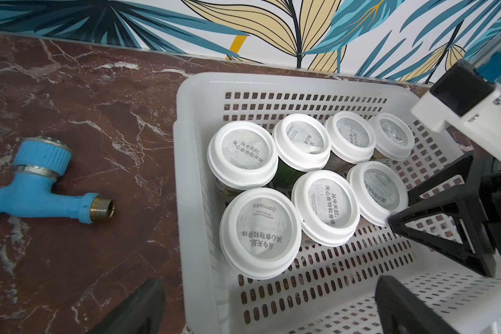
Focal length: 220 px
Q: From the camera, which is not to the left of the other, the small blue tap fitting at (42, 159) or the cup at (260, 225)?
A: the cup
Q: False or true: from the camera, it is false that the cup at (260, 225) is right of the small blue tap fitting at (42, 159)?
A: false
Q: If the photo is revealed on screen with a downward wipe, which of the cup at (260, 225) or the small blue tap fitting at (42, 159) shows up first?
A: the small blue tap fitting
